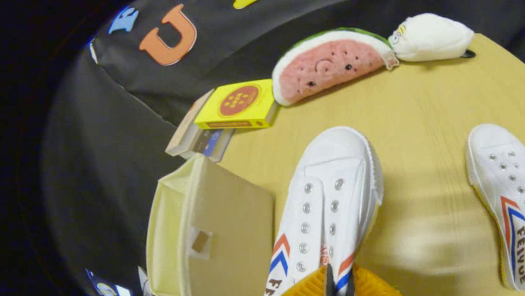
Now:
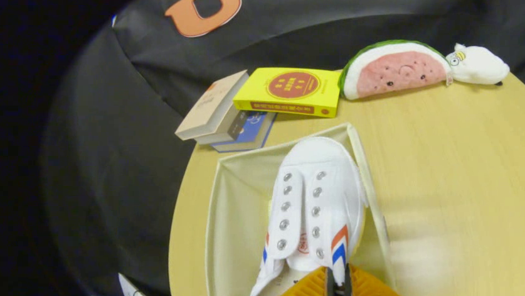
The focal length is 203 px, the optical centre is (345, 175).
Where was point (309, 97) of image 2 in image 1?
[247, 111]
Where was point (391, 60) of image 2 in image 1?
[304, 59]
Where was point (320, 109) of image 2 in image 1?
[254, 121]
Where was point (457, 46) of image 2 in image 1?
[406, 21]
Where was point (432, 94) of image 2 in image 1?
[372, 83]
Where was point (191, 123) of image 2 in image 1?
[173, 144]
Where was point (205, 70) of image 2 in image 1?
[188, 91]
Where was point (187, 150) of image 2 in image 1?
hidden
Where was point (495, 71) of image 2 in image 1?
[450, 40]
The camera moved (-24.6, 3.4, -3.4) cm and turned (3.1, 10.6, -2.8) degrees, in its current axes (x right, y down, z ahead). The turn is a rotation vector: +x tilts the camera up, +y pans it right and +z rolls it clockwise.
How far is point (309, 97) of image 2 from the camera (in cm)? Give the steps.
Match in image 1: (247, 111)
Lens distortion: too large to triangulate
Estimated depth ≈ 45.1 cm
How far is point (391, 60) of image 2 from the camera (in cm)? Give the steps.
Match in image 1: (304, 59)
Lens distortion: too large to triangulate
Estimated depth ≈ 38.9 cm
